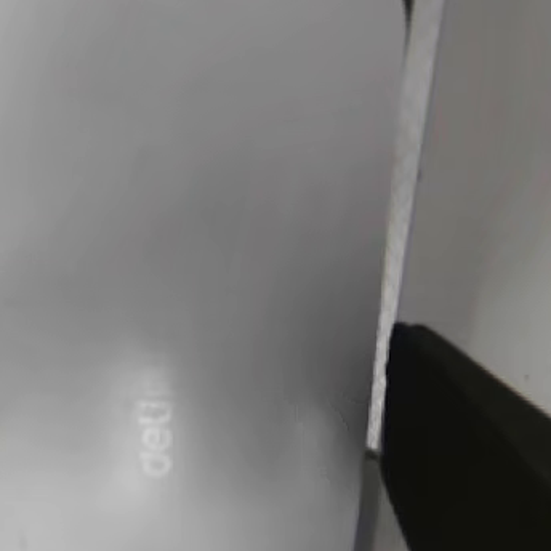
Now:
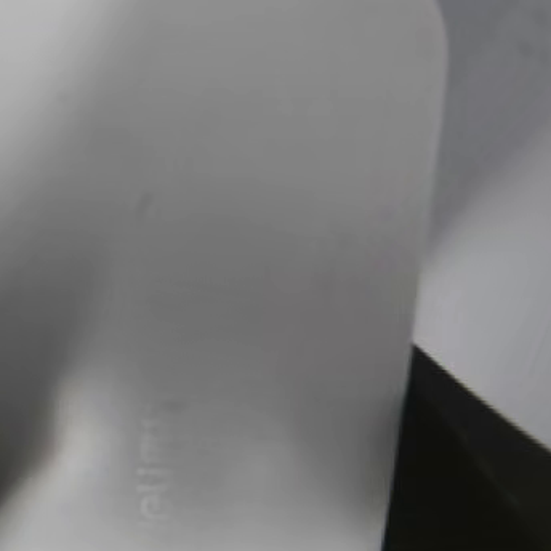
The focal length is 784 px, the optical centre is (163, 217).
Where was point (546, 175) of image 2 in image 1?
out of view
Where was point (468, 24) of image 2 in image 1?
out of view
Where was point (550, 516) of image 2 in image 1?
on the gripper
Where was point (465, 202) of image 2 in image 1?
out of view
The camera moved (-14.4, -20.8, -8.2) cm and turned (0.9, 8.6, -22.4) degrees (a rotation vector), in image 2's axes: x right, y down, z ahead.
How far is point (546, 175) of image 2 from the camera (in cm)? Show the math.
Same point in image 1: out of view, so can't triangulate
Depth: about 14.6 cm
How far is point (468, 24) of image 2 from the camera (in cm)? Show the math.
Same point in image 1: out of view, so can't triangulate
Depth: about 13.8 cm
